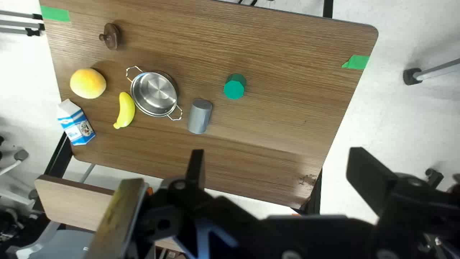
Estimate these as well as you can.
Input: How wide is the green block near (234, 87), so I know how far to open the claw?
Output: Probably around 3.8 cm.
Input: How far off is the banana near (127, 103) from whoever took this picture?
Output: Approximately 57.7 cm.
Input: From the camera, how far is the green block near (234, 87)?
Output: Somewhere near 48.5 cm.
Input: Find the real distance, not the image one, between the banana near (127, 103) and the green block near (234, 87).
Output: Best guess: 25.1 cm.
